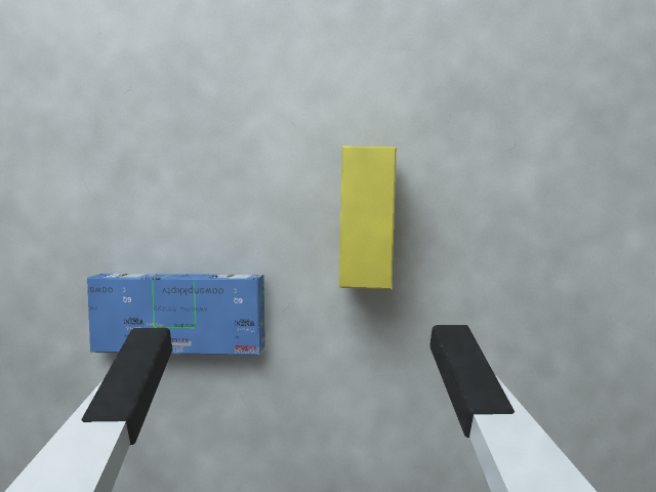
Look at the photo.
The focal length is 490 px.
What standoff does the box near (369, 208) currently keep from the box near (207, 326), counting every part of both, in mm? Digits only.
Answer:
47
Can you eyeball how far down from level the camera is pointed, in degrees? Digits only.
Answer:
84
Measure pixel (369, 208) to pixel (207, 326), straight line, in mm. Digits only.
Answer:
117
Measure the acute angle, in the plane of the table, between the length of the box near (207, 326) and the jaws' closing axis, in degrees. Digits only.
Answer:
0
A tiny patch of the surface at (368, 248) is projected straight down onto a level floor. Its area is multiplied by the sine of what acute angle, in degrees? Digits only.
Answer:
90
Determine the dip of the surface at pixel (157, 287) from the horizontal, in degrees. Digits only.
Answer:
0
